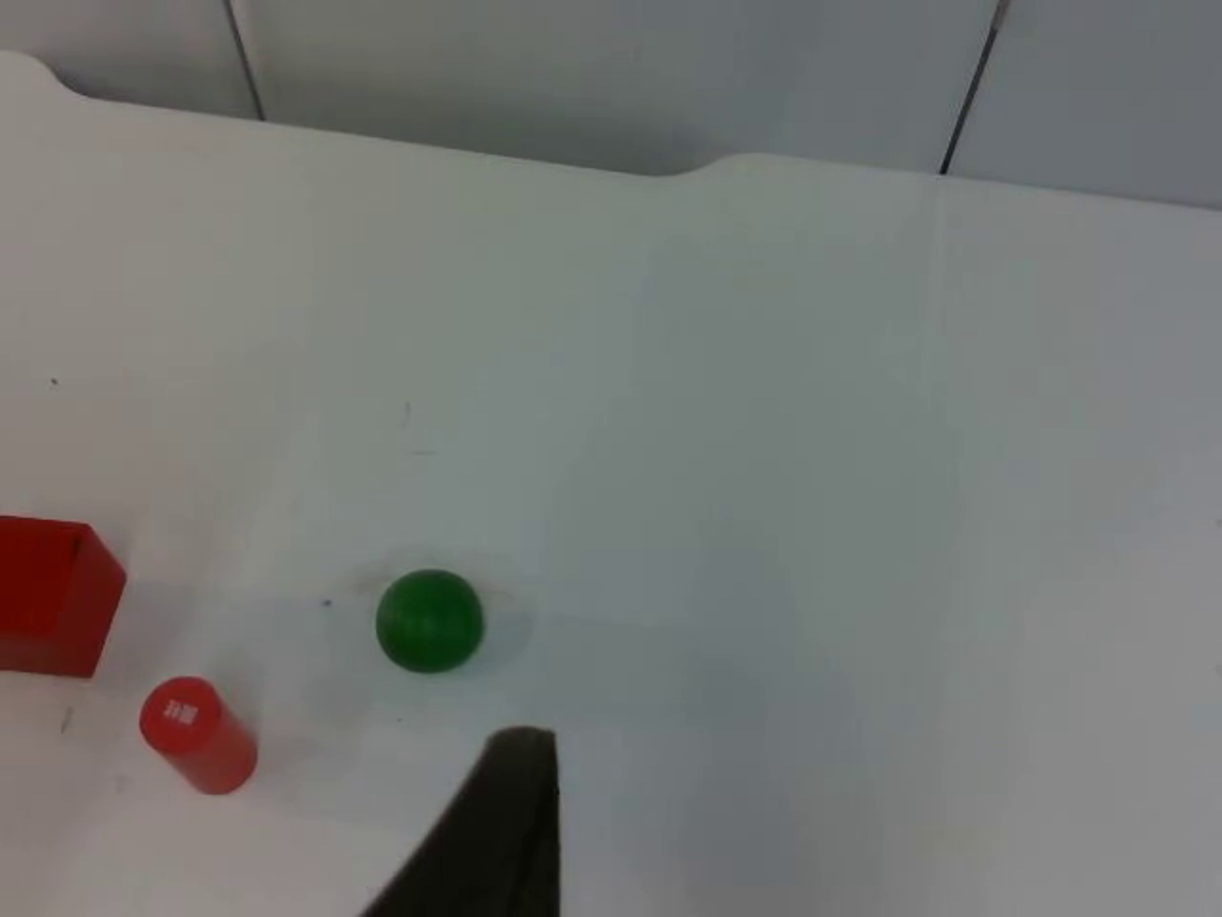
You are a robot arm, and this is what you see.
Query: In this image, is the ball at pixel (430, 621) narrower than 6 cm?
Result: yes
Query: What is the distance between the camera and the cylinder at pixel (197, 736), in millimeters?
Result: The cylinder at pixel (197, 736) sits about 424 mm away.
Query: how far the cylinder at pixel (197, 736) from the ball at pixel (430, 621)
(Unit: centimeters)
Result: Estimated: 9.8 cm.
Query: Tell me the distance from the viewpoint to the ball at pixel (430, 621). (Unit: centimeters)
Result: It's about 47.6 cm away.
